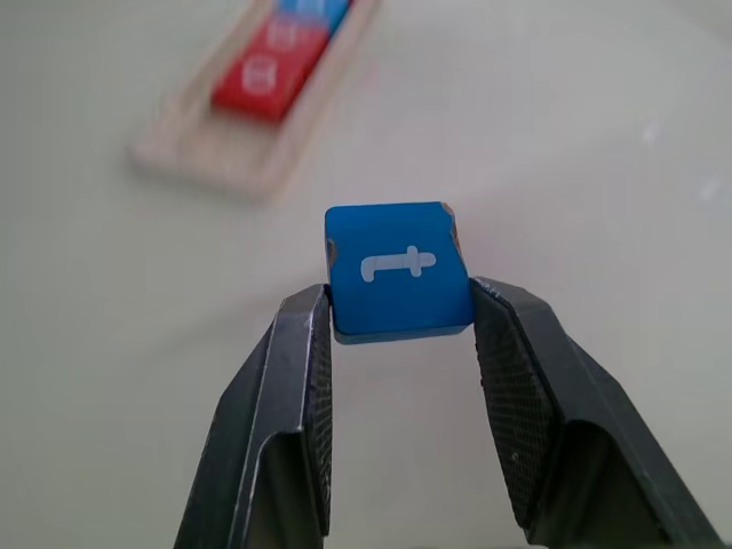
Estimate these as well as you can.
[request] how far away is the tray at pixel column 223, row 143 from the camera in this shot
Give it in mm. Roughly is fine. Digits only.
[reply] 180
